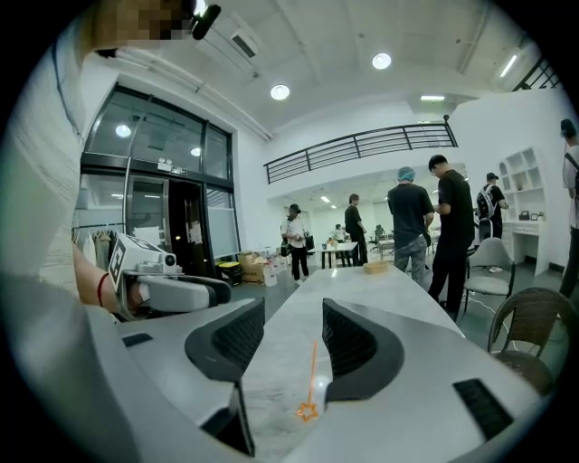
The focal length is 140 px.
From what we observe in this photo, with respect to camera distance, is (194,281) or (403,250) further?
(403,250)

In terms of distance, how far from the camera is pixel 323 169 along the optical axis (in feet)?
11.62

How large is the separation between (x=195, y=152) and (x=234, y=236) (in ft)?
7.81

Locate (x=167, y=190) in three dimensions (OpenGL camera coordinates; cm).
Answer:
(-237.5, 81.0, -201.1)

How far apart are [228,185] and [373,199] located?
5.35 meters

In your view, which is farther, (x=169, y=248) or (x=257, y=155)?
(x=257, y=155)

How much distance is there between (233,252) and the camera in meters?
3.36

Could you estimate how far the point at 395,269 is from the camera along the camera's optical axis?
2.662 feet

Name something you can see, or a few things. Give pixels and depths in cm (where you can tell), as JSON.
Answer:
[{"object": "orange star stick", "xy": [311, 388]}, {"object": "small wooden tray", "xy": [374, 267], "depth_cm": 83.0}]

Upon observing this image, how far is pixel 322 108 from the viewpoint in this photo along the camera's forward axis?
3402 mm

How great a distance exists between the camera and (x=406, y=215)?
108.2 centimetres

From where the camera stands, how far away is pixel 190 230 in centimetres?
285.2

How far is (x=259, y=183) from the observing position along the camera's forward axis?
4011 millimetres

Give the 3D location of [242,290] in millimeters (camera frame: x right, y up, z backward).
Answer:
(-1029, -1191, -2582)

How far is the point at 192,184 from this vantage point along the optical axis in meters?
2.50

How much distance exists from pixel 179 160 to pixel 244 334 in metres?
3.75

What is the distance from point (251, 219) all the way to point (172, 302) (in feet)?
12.08

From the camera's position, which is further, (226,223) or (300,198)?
(300,198)
